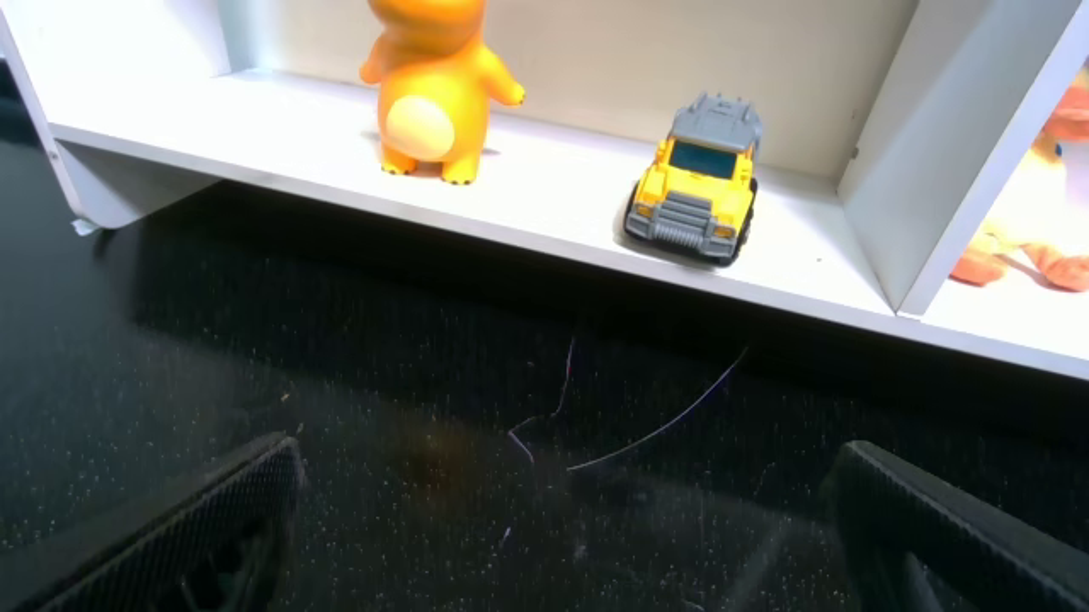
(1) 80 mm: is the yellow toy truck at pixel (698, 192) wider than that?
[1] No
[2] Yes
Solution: 1
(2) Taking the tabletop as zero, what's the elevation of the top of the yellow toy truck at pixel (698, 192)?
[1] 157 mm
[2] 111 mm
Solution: 1
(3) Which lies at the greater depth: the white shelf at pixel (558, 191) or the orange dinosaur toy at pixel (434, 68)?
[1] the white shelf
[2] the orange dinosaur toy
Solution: 1
